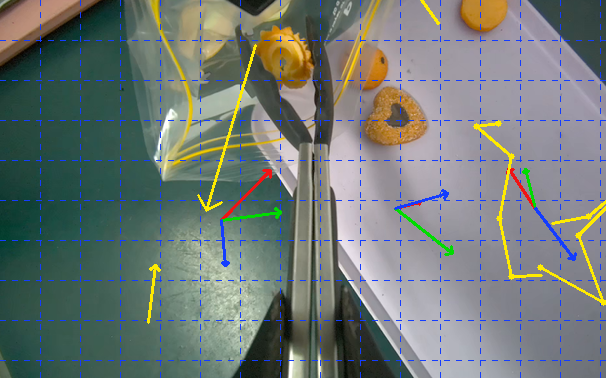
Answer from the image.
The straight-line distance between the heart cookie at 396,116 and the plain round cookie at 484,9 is 5.1 inches.
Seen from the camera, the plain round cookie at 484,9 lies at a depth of 7.7 inches.
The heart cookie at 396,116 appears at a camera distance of 7.7 inches.
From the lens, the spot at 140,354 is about 7.8 inches away.
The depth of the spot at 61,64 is 9.0 inches.
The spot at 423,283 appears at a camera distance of 7.4 inches.
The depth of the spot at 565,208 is 7.3 inches.
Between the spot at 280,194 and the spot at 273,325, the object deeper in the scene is the spot at 280,194.
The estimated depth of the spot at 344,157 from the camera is 7.9 inches.
